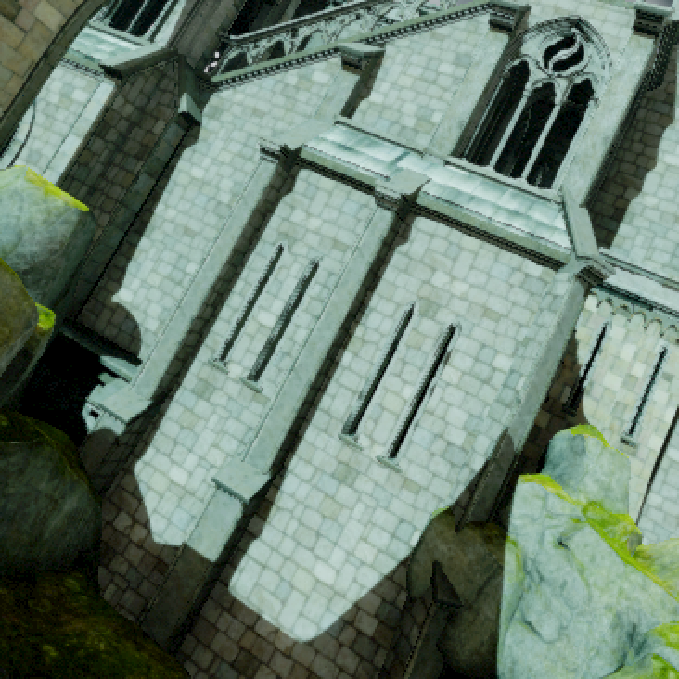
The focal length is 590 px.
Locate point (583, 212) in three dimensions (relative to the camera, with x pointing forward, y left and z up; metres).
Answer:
(11.94, -5.25, 2.72)

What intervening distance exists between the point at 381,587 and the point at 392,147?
928 cm

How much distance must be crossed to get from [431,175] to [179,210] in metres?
6.97

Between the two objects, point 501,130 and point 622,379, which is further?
point 501,130

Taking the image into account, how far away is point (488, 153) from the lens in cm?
1586

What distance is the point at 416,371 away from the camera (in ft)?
39.7

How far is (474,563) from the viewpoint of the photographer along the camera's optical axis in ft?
35.4

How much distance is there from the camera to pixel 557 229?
11575 millimetres

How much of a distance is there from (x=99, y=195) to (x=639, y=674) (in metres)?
15.3

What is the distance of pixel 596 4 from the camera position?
1261cm

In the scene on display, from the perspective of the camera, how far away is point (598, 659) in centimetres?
888

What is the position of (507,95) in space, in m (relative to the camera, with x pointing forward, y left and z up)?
(15.77, -4.82, 7.00)

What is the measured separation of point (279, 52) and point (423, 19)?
6317mm

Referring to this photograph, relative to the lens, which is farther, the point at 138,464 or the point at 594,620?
the point at 138,464

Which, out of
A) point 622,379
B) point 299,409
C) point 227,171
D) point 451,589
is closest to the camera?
point 451,589

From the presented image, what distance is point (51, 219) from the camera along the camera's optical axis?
12.7 metres

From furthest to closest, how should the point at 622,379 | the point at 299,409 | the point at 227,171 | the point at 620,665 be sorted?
the point at 227,171
the point at 622,379
the point at 299,409
the point at 620,665

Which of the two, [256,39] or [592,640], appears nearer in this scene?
[592,640]

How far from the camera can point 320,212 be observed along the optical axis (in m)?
13.4

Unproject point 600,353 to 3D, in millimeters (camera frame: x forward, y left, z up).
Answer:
(13834, -6325, -323)

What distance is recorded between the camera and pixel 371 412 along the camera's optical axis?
12.3 metres

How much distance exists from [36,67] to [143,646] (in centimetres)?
1148

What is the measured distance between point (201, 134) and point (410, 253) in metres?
7.40
